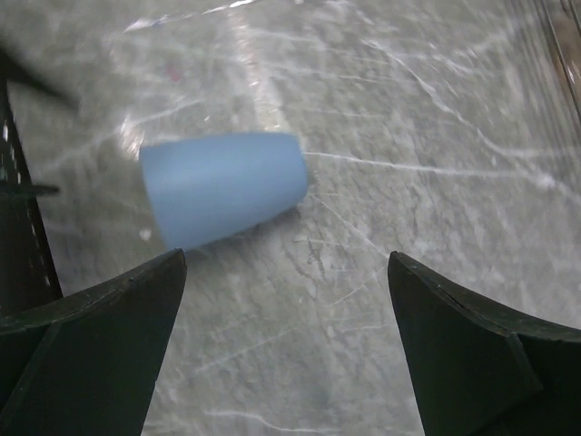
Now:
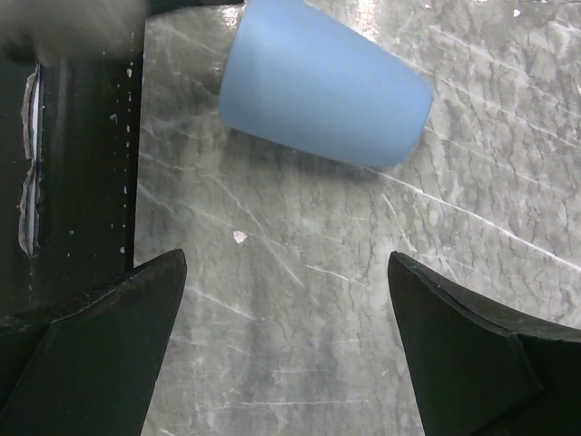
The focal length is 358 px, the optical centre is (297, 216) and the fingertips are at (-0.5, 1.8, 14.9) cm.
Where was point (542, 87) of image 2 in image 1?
[337, 47]
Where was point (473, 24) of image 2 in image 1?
[271, 16]
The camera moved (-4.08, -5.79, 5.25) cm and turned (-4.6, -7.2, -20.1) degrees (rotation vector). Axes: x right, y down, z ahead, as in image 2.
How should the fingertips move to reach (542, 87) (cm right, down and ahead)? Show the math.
Same point in image 1: (337, 47)
Lens distortion: small
Without the rotation = (337, 47) rotated by (4.6, 7.2, 20.1) degrees = (451, 39)
Shift in x = 451 − 542 = -91 px
Pixels from centre = 451 − 297 = 154 px
Depth = (focal length × move right − pixels from centre × move ahead) ÷ shift = (358 × (-4.08) − 154 × 5.25) ÷ (-91) = (-1460.64 − 808.5) ÷ (-91) = -2269.14 ÷ (-91) = 24.9 cm
Right of the camera ≈ 17.3 cm
Down from the camera ≈ -9.1 cm
From the fingertips = (right, down, depth) − fingertips = (17.3, -9.1, 24.9) − (-0.5, 1.8, 14.9) = (17.8, -10.9, 10.0) cm
Between the fingers? no
